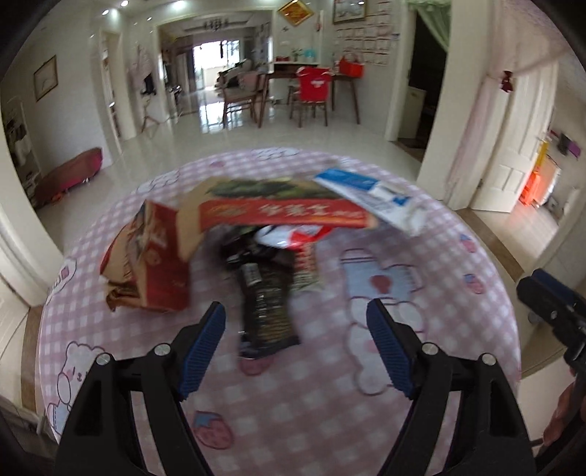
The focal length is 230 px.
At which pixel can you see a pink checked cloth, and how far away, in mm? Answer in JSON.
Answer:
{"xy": [421, 256], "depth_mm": 228}

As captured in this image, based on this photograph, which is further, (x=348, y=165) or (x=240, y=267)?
(x=348, y=165)

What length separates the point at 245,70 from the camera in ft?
12.166

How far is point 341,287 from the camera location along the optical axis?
0.662ft

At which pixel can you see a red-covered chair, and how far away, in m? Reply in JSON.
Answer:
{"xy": [313, 87], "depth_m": 2.272}

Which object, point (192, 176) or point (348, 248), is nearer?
point (348, 248)

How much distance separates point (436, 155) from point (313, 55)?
358.7 cm

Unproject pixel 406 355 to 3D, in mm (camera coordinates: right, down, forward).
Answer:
(41, 40, 68)

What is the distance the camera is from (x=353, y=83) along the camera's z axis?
2.573 meters

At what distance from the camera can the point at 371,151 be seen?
223.4 centimetres

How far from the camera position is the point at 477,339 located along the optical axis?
149 millimetres

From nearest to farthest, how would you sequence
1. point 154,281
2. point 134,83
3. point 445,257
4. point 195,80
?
1. point 154,281
2. point 445,257
3. point 134,83
4. point 195,80

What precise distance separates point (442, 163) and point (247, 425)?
1.962m

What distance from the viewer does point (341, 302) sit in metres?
0.189

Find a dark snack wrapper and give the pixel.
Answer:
[269, 307]

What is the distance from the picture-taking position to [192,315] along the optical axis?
0.600 ft

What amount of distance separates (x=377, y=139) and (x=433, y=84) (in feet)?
3.850

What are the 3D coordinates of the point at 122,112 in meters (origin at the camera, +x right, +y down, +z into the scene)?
(-2.928, -2.249, 2.483)

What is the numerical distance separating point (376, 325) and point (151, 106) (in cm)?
475.7

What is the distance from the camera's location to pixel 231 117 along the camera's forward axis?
3064 mm
